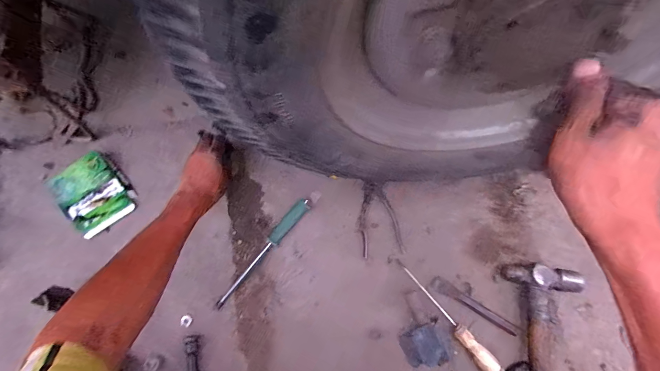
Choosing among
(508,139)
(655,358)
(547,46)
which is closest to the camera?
(655,358)

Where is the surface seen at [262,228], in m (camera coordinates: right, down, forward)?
(-0.132, 0.084, 0.638)

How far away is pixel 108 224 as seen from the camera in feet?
2.058

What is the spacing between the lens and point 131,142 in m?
0.640

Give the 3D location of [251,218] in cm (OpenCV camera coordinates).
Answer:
(-15.5, 6.5, 64.1)

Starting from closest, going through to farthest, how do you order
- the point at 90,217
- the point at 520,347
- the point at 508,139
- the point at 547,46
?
1. the point at 547,46
2. the point at 508,139
3. the point at 520,347
4. the point at 90,217

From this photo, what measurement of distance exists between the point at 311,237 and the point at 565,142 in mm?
459

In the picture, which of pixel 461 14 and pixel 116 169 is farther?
pixel 116 169

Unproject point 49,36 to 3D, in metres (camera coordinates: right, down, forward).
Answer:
(-0.492, -0.261, 0.569)

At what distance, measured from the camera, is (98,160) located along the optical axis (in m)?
0.637

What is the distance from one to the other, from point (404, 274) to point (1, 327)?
751mm

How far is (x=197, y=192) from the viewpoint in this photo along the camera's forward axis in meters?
0.511

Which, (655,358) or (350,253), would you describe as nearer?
(655,358)

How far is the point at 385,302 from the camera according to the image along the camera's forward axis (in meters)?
0.592

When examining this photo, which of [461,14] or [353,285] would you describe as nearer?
[461,14]

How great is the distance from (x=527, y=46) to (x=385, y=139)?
157mm

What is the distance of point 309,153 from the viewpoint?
1.107ft

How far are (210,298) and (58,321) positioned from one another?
28.8 cm

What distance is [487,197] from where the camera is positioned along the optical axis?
2.081 feet

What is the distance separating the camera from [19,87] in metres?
0.589

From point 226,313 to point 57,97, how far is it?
0.570 meters

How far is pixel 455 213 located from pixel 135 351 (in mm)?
624

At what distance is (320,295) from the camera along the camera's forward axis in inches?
23.97
